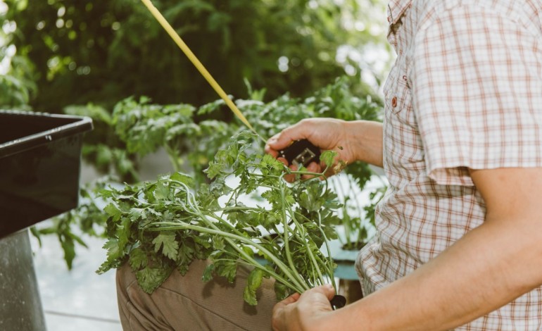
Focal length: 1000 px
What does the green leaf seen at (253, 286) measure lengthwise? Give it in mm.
49 mm
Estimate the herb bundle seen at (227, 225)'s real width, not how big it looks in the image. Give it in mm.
326 mm
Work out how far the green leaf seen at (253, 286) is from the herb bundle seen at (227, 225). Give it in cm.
10.7 cm
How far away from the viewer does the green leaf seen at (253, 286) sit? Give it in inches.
53.2 in
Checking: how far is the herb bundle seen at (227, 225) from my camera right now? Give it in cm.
141.2 cm
